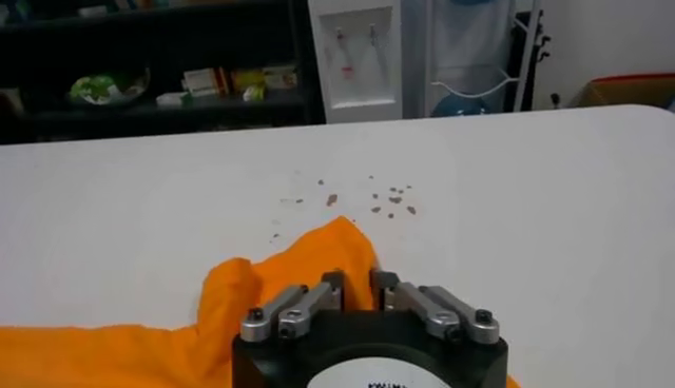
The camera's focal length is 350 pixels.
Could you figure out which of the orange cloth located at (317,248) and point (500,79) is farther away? Point (500,79).
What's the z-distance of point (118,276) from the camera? 0.266 m.
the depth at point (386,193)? 0.307 m.
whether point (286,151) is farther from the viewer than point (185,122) No.
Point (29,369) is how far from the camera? 0.207 m.
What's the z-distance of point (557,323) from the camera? 0.193 m.
